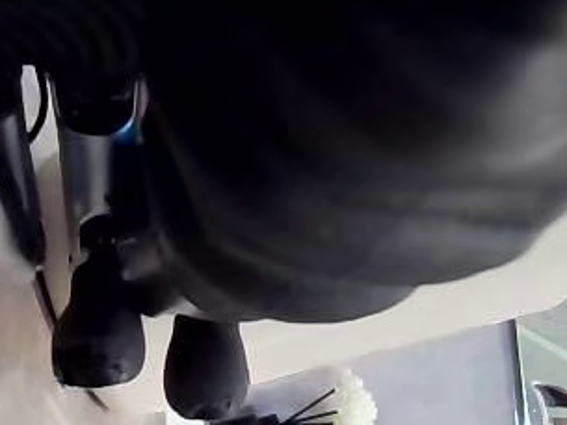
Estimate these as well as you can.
Query: Let me know the depth of pixel <12, 19>. In millimeters, please. Roughly is fine.
Result: Approx. 75 mm.
Query: Hey, which is nearer the camera, pixel <25, 310> or pixel <478, 414>?
Result: Pixel <25, 310>.
Query: Work out how far pixel <132, 97> is from the camera's viewpoint. In millimeters, please. Roughly is fine.
Result: Approx. 99 mm.
Query: Need the farther of pixel <517, 195> and pixel <209, 372> from the camera.
Result: Pixel <209, 372>.
Query: Camera-to-pixel <499, 45> range, in millimeters? Roughly is fine.
Result: Approx. 54 mm.
Query: How much distance lies between pixel <209, 372> and pixel <132, 97>, point to point, in millimeters? Roughly is fine.
Result: Approx. 53 mm.
